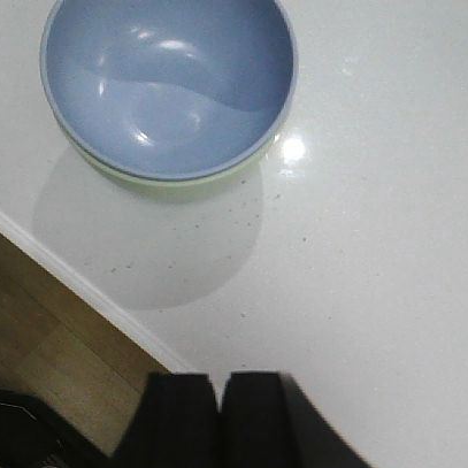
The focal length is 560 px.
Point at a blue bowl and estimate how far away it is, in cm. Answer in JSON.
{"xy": [168, 89], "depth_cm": 36.5}
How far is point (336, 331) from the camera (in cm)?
32.5
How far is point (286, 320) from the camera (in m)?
0.327
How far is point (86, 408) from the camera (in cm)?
109.0
